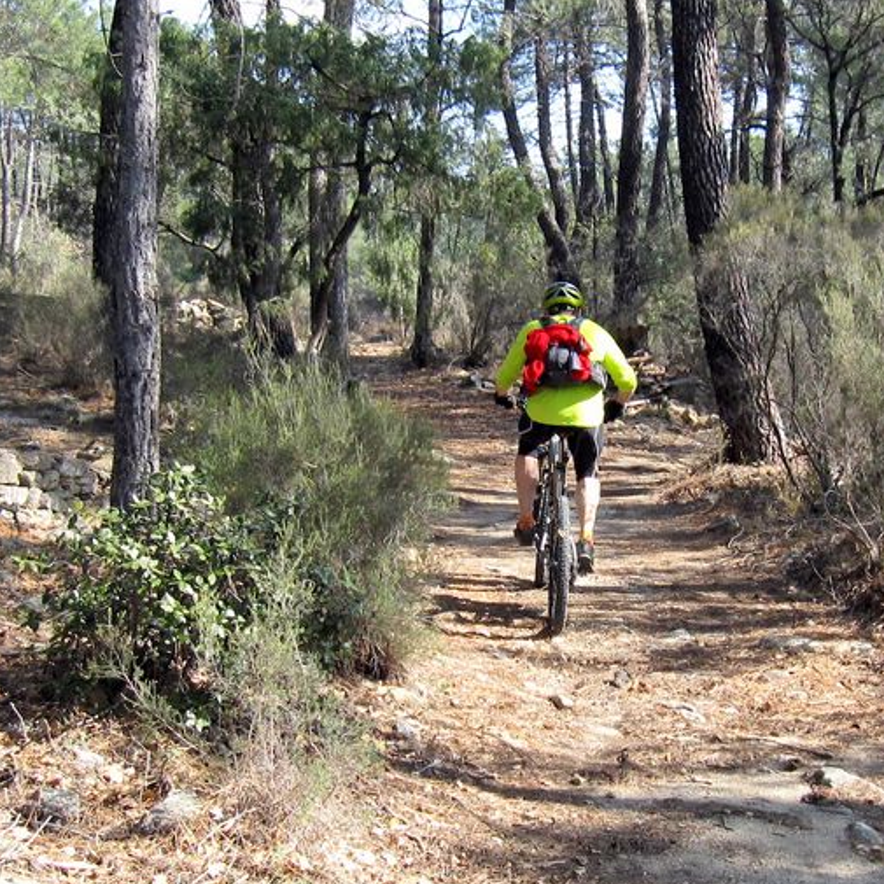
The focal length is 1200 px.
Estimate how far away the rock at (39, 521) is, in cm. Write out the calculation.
Endpoints: (12, 519), (66, 521)
True size ~ 27.8 cm
Apparent size = sqrt((66 - 12)**2 + (521 - 519)**2) = 54 px
Depth = focal length * true size / apparent size = 1200 * 27.8 / 54 = 617.8 cm
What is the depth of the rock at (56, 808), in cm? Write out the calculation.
Endpoints: (30, 807), (82, 807)
True size ~ 14.9 cm
Apparent size = 82 - 30 = 52 px
Depth = focal length * true size / apparent size = 1200 * 14.9 / 52 = 343.8 cm
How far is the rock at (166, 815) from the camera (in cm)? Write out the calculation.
Endpoints: (141, 832), (197, 797)
True size ~ 19.0 cm
Apparent size = sqrt((197 - 141)**2 + (832 - 797)**2) = 66 px
Depth = focal length * true size / apparent size = 1200 * 19.0 / 66 = 345.5 cm
